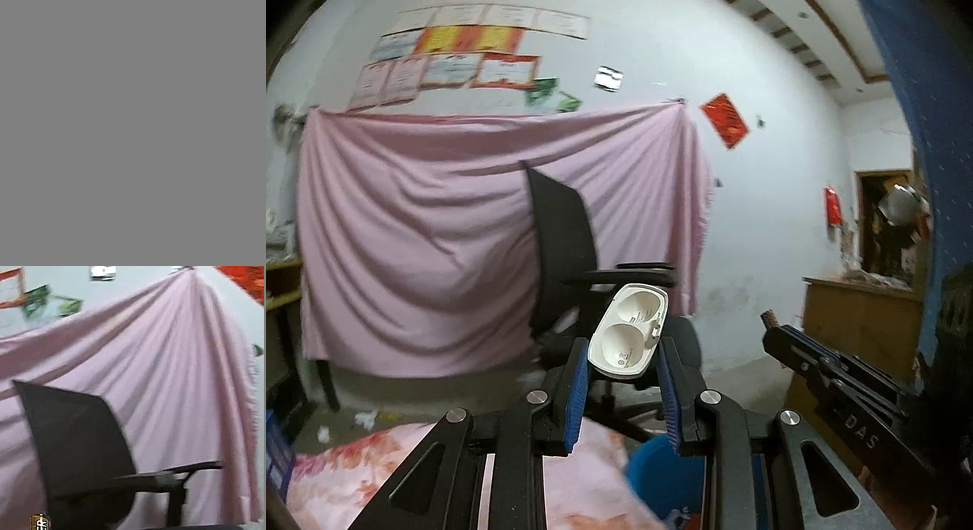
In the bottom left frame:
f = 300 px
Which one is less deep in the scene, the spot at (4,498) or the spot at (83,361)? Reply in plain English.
In the depth comparison of the spot at (4,498) and the spot at (83,361), the closer one is the spot at (4,498).
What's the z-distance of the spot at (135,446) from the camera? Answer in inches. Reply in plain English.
In camera coordinates, the spot at (135,446) has a depth of 42.3 in.
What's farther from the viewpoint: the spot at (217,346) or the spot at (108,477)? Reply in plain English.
From the camera's viewpoint, the farther of the spot at (217,346) and the spot at (108,477) is the spot at (217,346).
